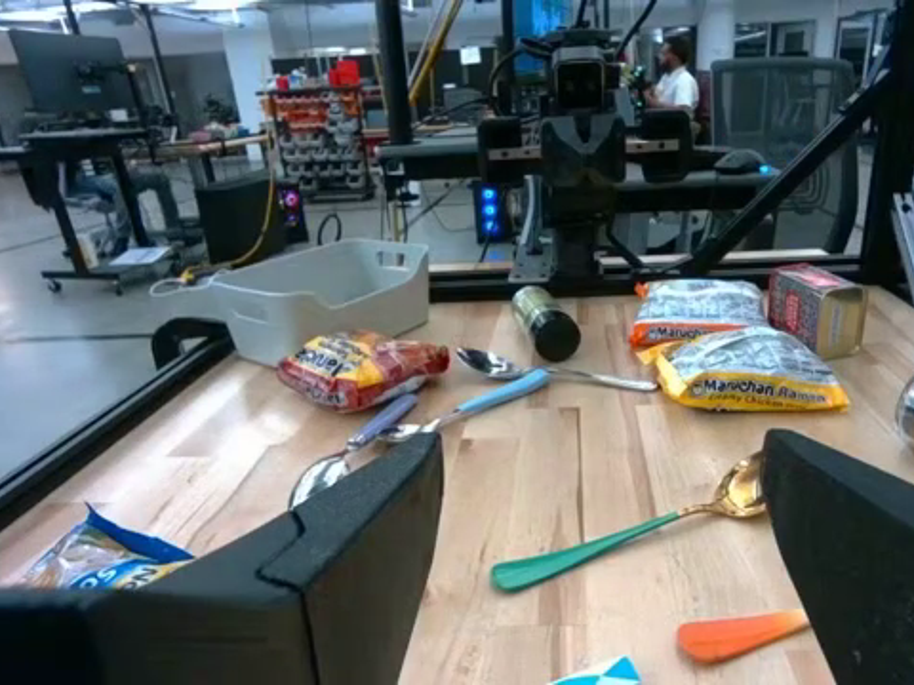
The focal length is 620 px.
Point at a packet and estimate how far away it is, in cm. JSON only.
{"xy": [747, 370], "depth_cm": 46.0}
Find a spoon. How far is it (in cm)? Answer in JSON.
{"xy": [497, 368], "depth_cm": 54.3}
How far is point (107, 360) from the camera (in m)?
2.939
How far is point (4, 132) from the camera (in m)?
4.764
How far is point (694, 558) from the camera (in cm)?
32.8
